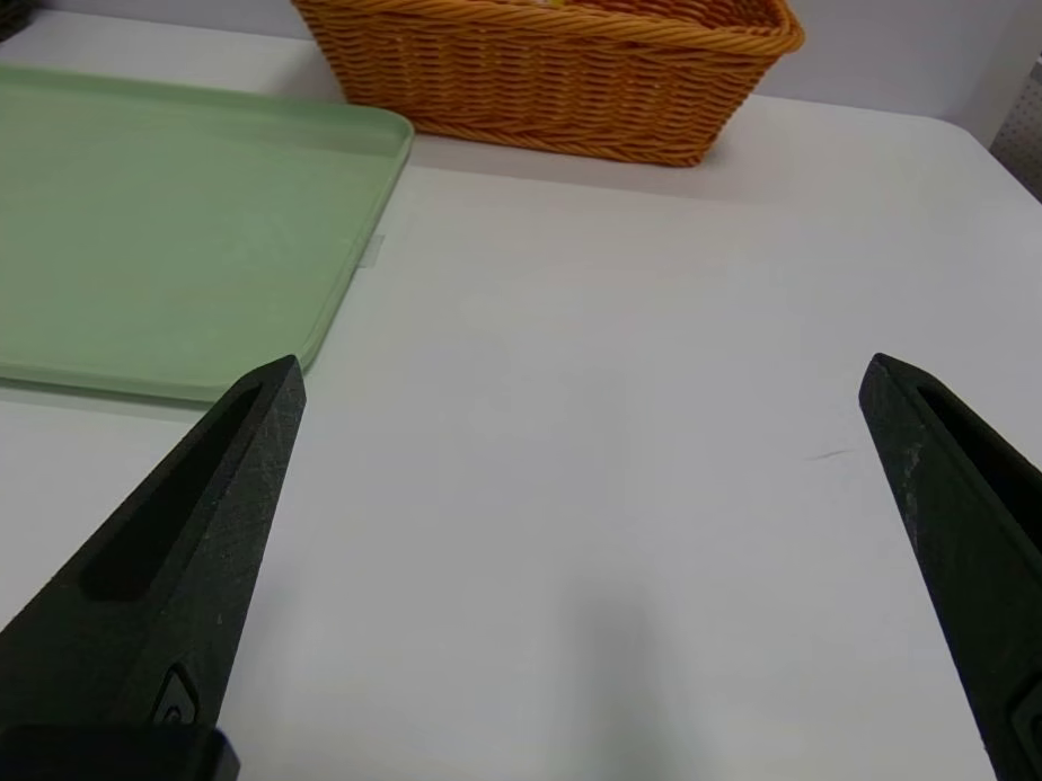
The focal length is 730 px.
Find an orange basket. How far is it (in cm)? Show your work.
Location: (614, 80)
Opposite edges: (340, 82), (757, 82)
Size in the image = 757 - 340 = 417 px
Physical size ≈ 24.1 cm
Depth = focal length × physical size / size in the image = 730 × 24.1 / 417 = 42.2 cm
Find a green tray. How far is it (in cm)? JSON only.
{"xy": [91, 232], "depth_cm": 33.2}
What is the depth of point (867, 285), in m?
0.36
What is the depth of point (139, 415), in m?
0.25
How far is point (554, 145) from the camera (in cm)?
44.8
